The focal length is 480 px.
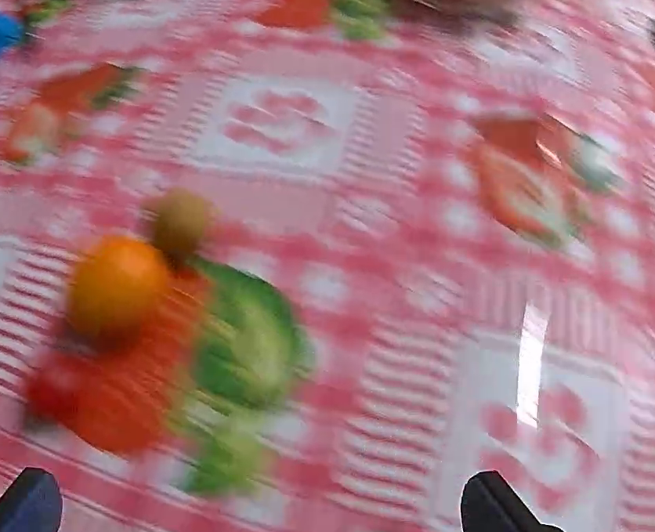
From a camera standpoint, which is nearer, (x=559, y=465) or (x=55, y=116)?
(x=559, y=465)

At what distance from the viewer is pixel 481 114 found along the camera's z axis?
8.77 inches

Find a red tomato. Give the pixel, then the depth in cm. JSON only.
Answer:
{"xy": [52, 386], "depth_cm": 13.2}

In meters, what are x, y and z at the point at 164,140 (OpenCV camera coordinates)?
(-0.074, -0.060, 0.212)

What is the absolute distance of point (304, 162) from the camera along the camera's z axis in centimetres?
20.3

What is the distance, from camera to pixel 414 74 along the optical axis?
238 millimetres

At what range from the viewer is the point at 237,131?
21.4 cm

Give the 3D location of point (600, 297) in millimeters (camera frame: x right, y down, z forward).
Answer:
(109, 9, 171)

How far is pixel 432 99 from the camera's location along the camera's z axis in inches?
8.94

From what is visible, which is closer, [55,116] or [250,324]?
[250,324]

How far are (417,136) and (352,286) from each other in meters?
0.08

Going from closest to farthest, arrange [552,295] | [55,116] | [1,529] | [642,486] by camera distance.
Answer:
1. [1,529]
2. [642,486]
3. [552,295]
4. [55,116]

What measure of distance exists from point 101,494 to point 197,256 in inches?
3.66

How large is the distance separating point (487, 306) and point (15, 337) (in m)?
0.18

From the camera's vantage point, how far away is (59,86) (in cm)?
24.5

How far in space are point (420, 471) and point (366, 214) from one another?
98mm

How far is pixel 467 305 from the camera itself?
0.17 m

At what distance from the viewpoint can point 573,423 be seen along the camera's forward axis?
0.14 m

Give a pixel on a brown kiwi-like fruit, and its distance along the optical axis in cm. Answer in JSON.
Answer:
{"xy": [182, 222], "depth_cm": 16.3}
